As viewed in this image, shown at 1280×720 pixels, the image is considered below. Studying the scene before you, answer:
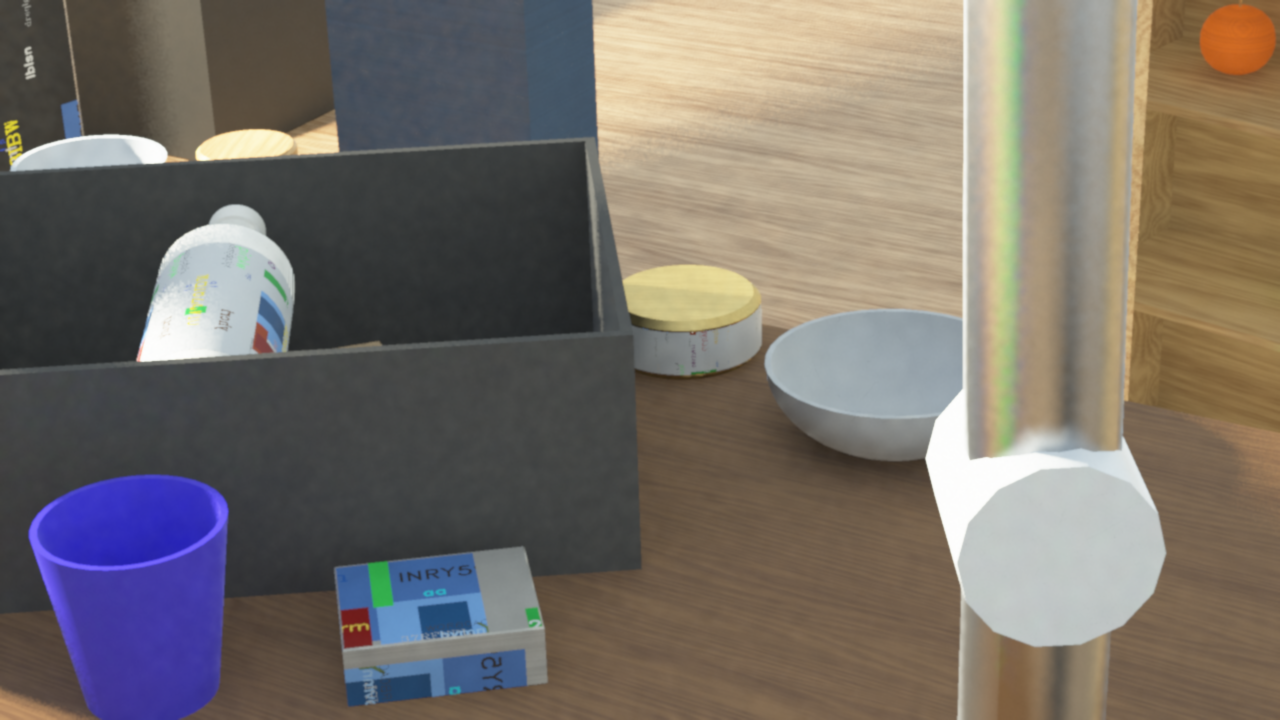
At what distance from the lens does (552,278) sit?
1315mm

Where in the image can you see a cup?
[142,610]

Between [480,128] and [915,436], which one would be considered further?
[480,128]

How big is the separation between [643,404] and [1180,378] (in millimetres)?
1592

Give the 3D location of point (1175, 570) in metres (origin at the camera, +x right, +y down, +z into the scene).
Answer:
(0.245, 0.096, 1.087)

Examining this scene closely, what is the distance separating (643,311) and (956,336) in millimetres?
169

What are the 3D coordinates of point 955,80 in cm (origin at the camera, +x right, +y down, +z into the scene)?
(51.4, -45.5, 386.8)

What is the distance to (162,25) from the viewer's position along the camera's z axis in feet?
11.661

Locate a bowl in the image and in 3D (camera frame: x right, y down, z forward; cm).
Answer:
(869, 379), at (12.1, 1.0, 125.6)

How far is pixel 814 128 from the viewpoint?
3681 millimetres

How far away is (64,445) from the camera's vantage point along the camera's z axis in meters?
1.052

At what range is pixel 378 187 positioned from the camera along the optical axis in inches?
50.53

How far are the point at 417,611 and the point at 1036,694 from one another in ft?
0.979

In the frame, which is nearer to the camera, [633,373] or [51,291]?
[633,373]

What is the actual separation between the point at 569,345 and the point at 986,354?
0.979ft

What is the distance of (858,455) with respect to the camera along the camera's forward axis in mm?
1178

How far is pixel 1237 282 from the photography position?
2.522m

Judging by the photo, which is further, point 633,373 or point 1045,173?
point 633,373

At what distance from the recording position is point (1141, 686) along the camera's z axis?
1002 mm
